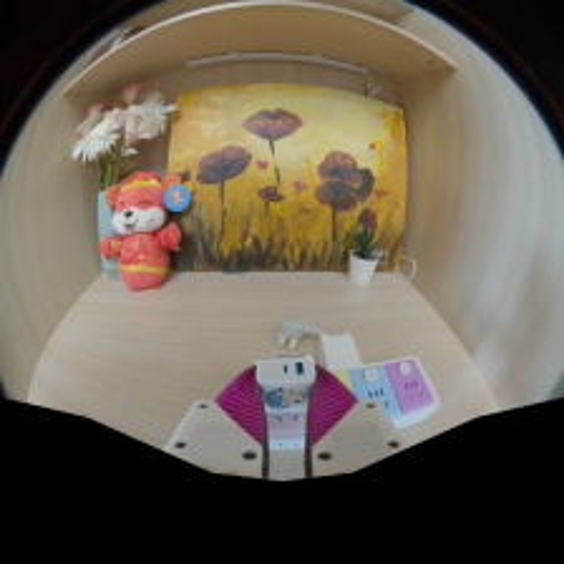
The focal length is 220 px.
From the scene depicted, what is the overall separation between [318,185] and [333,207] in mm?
52

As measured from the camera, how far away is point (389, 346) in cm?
27.8

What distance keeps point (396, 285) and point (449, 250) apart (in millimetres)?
143

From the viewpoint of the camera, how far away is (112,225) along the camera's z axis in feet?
1.069

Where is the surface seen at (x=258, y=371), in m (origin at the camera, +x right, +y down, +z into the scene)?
(-0.014, 0.053, 0.122)

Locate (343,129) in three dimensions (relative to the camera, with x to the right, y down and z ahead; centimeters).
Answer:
(11.9, -29.6, 34.2)

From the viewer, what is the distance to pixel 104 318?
0.289 m

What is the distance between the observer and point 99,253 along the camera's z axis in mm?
410

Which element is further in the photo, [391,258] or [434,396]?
[391,258]

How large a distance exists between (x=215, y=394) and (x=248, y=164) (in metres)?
0.369

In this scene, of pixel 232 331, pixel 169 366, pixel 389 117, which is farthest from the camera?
pixel 389 117

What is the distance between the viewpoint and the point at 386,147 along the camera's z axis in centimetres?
35.6

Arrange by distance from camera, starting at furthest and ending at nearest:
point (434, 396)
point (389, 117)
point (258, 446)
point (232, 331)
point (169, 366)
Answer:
point (389, 117) → point (232, 331) → point (169, 366) → point (434, 396) → point (258, 446)

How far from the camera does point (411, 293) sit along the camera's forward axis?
394 millimetres

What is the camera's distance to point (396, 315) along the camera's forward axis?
1.094ft

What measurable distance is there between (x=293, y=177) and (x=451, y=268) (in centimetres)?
33.1

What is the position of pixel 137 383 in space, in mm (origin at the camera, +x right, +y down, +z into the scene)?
(-177, 125, 202)

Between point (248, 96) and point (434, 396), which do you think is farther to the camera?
point (248, 96)

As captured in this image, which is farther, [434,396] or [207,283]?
[207,283]

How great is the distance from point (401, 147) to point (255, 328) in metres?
0.464

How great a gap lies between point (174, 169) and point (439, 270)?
0.539 m

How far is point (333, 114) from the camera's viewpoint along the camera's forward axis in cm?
33.0

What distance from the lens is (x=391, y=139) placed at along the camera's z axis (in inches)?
13.74
